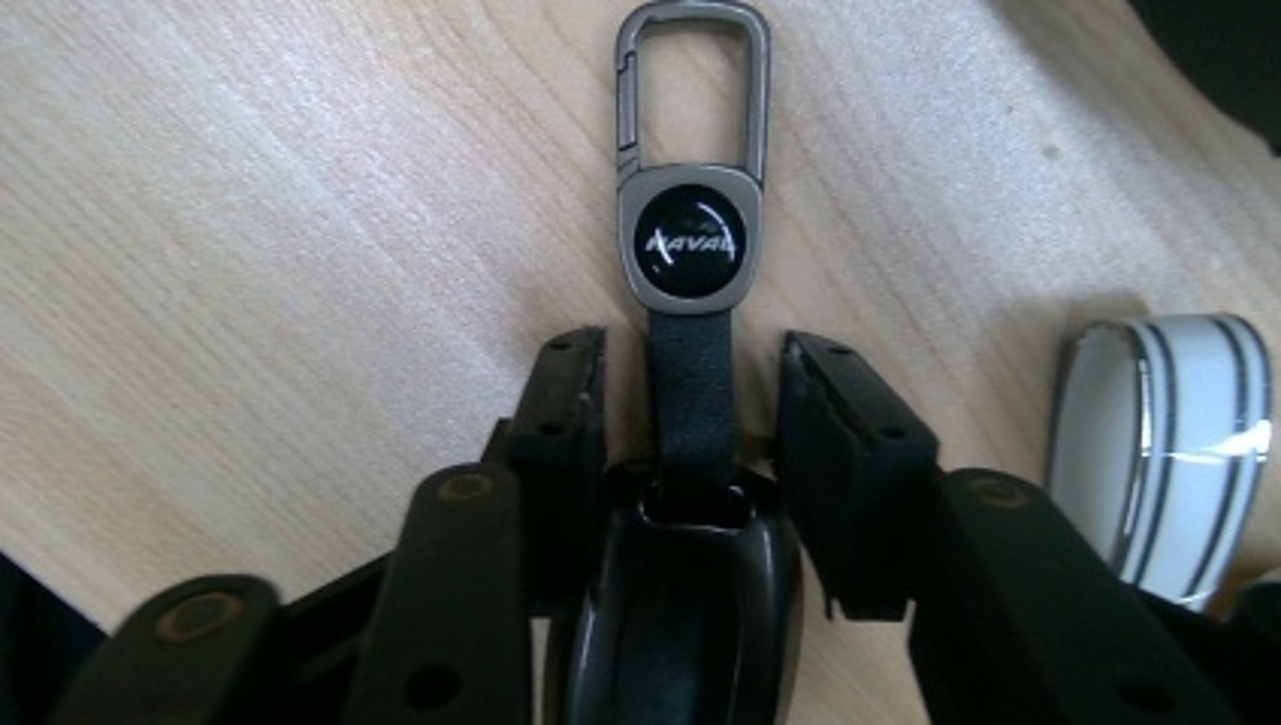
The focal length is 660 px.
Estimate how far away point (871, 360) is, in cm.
10.5
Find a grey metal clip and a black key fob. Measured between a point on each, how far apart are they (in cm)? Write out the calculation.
Grey metal clip: at (690, 92), depth ≈ 9.4 cm
Black key fob: at (687, 605), depth ≈ 8.5 cm
Offset in the image plane ≈ 7.0 cm
Depth offset = 9.4 - 8.5 = 0.9 cm
Distance = √(offset in the image plane² + depth offset²) = √(7.0² + 0.9²) = 7.1 cm
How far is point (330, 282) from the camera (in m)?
0.102
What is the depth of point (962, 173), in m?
0.097
